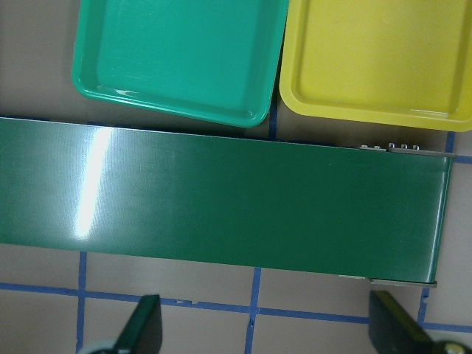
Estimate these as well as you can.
To be level with the yellow tray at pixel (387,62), the gripper must still advance 0.30 m.
For the TCP to aim directly at the yellow tray, the required in-plane correction is 0.18 m right and 0.17 m up.
